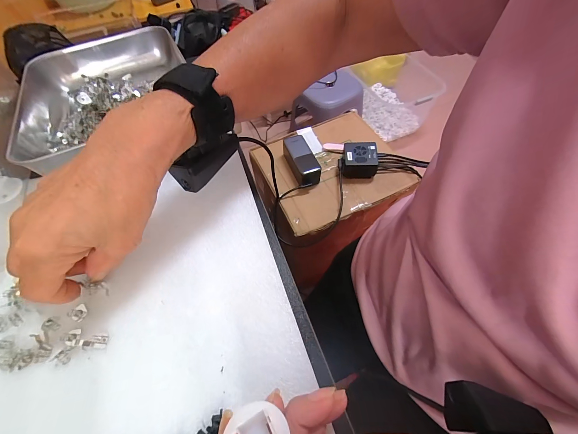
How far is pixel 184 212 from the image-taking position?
249mm

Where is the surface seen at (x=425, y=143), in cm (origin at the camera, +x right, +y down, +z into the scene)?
(72.1, -38.9, 131.3)

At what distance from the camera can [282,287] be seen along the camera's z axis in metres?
0.208

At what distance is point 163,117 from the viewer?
164 millimetres

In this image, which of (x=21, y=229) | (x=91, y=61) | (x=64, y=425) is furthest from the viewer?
(x=91, y=61)

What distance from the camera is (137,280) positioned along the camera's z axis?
0.711 feet

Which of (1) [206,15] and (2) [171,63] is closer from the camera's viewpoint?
(2) [171,63]

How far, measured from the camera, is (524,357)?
20.6 cm

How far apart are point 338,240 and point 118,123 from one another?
57.5 centimetres

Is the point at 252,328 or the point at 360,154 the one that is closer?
the point at 252,328

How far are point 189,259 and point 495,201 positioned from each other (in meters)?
0.252

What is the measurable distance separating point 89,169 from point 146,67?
34.3cm

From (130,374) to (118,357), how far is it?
0.016 metres

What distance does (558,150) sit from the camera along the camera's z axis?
153 mm

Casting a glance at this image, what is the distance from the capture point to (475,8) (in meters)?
0.172

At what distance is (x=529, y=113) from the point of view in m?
0.160

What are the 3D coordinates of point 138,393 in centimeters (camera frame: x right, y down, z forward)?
(-10.8, 12.7, 17.8)

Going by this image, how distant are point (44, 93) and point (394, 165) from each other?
664 millimetres

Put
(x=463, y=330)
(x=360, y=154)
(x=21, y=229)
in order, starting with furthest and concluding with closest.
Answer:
(x=360, y=154) → (x=463, y=330) → (x=21, y=229)

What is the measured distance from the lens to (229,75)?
185 mm

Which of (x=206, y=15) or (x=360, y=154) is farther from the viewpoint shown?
(x=206, y=15)

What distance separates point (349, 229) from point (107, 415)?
0.546 meters

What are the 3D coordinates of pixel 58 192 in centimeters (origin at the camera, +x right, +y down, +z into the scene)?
(-14.2, -1.5, 15.2)
